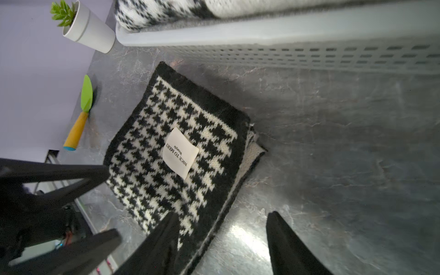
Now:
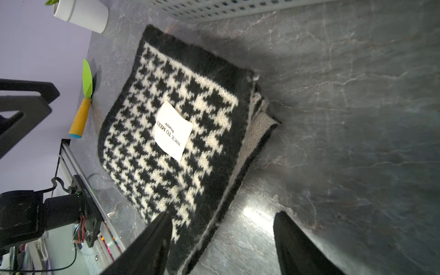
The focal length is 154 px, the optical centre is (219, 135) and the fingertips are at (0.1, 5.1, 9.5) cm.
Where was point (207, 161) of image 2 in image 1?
[210, 180]
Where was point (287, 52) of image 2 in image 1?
[273, 97]
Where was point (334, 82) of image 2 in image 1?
[305, 124]
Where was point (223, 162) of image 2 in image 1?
[224, 181]
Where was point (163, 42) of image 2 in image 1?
[176, 80]
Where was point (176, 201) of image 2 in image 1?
[179, 213]
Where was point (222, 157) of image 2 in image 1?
[223, 177]
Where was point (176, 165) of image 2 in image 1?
[181, 181]
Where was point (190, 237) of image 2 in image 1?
[192, 244]
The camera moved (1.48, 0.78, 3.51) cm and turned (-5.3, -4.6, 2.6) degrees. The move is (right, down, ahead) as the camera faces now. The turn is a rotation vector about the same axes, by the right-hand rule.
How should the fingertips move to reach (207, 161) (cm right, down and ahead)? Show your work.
In image 1: (210, 180)
Lens distortion: small
With the camera's turn undone = (210, 180) rotated by (5.3, 4.6, -2.6) degrees = (224, 165)
Parallax in x = 224 - 207 = 17 px
Pixels from centre = 224 - 219 = 5 px
Depth = (focal length * move right - pixels from centre * move ahead) / parallax = (154 * 1.48 - 5 * 3.51) / 17 = (227.92 - 17.55) / 17 = 210.37 / 17 = 12.4 cm
Right of the camera = (x - centre x) * depth / focal length = (207 - 219) * 12.4 / 154 = -1.0 cm
Down from the camera = (y - centre y) * depth / focal length = (161 - 135) * 12.4 / 154 = 2.1 cm
From the fingertips = (right, down, depth) - fingertips = (-1.0, 2.1, 12.4) - (0.1, 5.1, 9.5) = (-1.1, -3.0, 2.9) cm
Between the fingers? no
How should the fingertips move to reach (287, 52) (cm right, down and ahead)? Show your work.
In image 1: (273, 97)
Lens distortion: small
With the camera's turn undone = (273, 97) rotated by (5.3, 4.6, -2.6) degrees = (287, 77)
Parallax in y = 77 - 52 = 25 px
Pixels from centre = 77 - 135 = -58 px
Depth = (focal length * move down - pixels from centre * move ahead) / parallax = (154 * 0.78 - (-58) * 3.51) / 25 = (120.12 - (-203.58)) / 25 = 323.7 / 25 = 12.9 cm
Right of the camera: about 5.7 cm
Down from the camera: about -6.5 cm
From the fingertips = (right, down, depth) - fingertips = (5.7, -6.5, 12.9) - (0.1, 5.1, 9.5) = (5.6, -11.6, 3.4) cm
Between the fingers? no
